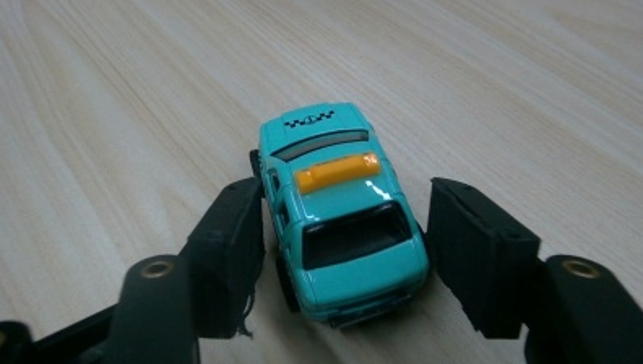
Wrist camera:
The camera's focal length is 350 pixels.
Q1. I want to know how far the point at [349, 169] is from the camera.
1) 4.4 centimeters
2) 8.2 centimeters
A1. 2

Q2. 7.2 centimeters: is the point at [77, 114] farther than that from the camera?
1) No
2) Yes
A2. 2

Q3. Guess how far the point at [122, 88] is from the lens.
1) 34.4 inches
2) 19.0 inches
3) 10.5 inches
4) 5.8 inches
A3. 4

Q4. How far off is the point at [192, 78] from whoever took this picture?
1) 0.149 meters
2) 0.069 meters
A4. 1

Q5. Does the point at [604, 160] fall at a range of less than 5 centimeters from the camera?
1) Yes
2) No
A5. 2

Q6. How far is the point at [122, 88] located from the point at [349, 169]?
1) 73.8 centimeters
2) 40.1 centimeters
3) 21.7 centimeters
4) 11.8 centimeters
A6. 4

